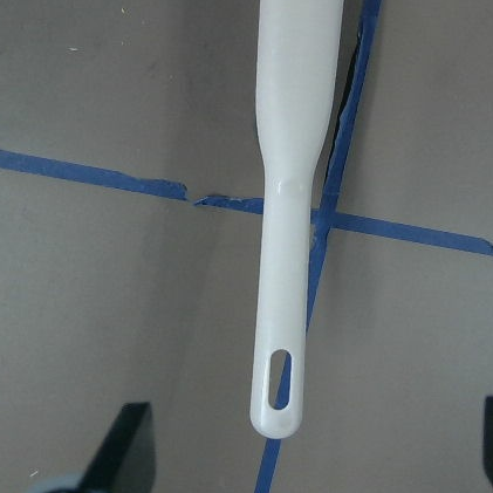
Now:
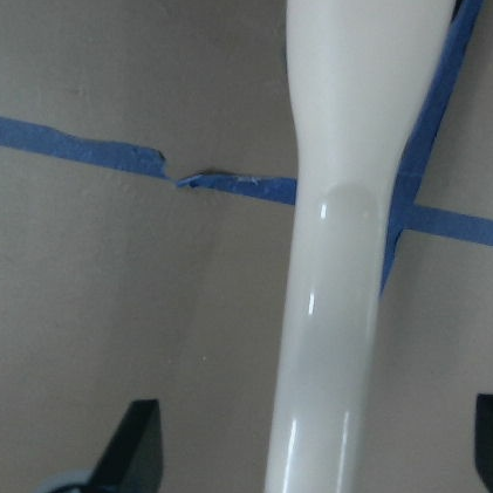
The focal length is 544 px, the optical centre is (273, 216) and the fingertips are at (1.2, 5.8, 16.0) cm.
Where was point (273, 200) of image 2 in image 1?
[251, 212]
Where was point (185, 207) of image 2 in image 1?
[198, 218]
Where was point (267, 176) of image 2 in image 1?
[247, 197]
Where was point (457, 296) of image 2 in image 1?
[367, 271]
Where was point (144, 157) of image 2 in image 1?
[174, 188]
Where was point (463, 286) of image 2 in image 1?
[370, 264]
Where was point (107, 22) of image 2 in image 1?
[156, 112]
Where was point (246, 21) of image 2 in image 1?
[233, 110]
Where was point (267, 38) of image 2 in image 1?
[245, 118]
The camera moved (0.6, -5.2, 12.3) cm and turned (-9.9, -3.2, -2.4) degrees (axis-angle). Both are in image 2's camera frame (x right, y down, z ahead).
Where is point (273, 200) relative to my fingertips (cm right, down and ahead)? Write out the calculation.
In image 1: (251, 212)
Lens distortion: small
Without the rotation = (251, 212) rotated by (9.9, 3.2, 2.4) degrees = (284, 117)
Disparity in y = 117 - 200 = -83 px
Pixels from centre = 117 - 216 = -99 px
Depth = (focal length * move down - pixels from centre * move ahead) / disparity = (544 * (-5.2) - (-99) * 12.3) / (-83) = (-2828.8 - (-1217.7)) / (-83) = -1611.1 / (-83) = 19.4 cm
Right of the camera = (x - centre x) * depth / focal length = (273 - 273) * 19.4 / 544 = 0.0 cm
Down from the camera = (y - centre y) * depth / focal length = (200 - 216) * 19.4 / 544 = -0.6 cm
From the fingertips = (right, down, depth) - fingertips = (0.0, -0.6, 19.4) - (1.2, 5.8, 16.0) = (-1.2, -6.4, 3.4) cm
If I closed now, would that point be between the fingertips? no
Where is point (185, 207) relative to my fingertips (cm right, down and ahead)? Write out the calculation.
In image 1: (198, 218)
Lens distortion: small
Without the rotation = (198, 218) rotated by (9.9, 3.2, 2.4) degrees = (230, 121)
Disparity in y = 121 - 207 = -86 px
Pixels from centre = 121 - 216 = -95 px
Depth = (focal length * move down - pixels from centre * move ahead) / disparity = (544 * (-5.2) - (-95) * 12.3) / (-86) = (-2828.8 - (-1168.5)) / (-86) = -1660.3 / (-86) = 19.3 cm
Right of the camera = (x - centre x) * depth / focal length = (185 - 273) * 19.3 / 544 = -3.1 cm
Down from the camera = (y - centre y) * depth / focal length = (207 - 216) * 19.3 / 544 = -0.3 cm
From the fingertips = (right, down, depth) - fingertips = (-3.1, -0.3, 19.3) - (1.2, 5.8, 16.0) = (-4.3, -6.1, 3.3) cm
If I closed now, would that point be between the fingertips? no
